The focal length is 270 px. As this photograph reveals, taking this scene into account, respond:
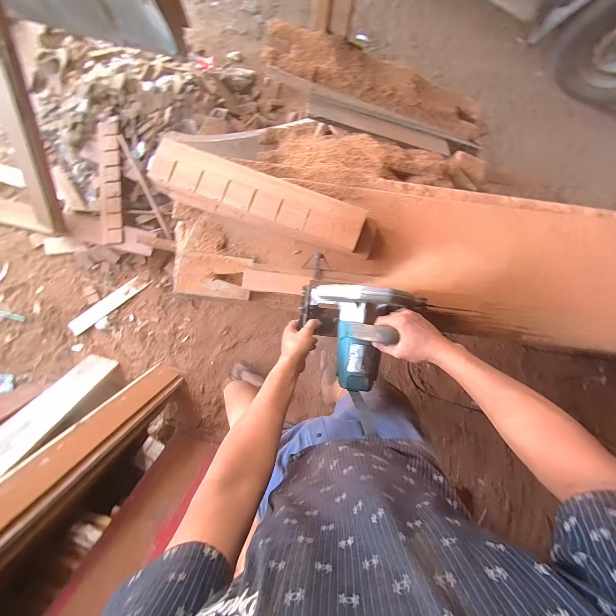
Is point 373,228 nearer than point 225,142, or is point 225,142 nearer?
point 373,228

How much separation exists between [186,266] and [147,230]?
0.792m

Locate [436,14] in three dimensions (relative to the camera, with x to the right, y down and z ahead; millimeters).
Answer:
(756, -1732, 1597)

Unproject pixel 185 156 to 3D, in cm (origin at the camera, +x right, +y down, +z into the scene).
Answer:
(-31.7, -39.1, 70.3)

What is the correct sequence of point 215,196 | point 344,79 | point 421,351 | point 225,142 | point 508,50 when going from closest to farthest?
point 421,351
point 215,196
point 344,79
point 225,142
point 508,50

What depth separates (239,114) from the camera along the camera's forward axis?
1487 mm

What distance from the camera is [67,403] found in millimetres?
1146

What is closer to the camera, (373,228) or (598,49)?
(373,228)

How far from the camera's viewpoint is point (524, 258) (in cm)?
73.7

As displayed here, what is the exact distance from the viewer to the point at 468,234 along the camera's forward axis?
748 millimetres

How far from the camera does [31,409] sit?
3.551 feet

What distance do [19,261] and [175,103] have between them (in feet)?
3.547

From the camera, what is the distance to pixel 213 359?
137.0cm

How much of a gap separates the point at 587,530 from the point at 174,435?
56.57 inches

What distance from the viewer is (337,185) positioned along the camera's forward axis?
0.789 m

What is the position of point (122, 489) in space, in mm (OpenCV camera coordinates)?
(-837, 821, 1240)

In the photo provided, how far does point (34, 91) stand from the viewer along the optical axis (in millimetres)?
1295

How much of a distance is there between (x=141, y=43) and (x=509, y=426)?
1865 millimetres

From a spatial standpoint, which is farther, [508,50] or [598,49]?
[508,50]

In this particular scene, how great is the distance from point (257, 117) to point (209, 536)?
1791mm

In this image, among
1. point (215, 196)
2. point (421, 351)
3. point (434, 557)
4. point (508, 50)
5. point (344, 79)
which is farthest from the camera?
point (508, 50)

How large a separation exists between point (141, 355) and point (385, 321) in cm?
130.4

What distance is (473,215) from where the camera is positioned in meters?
0.760
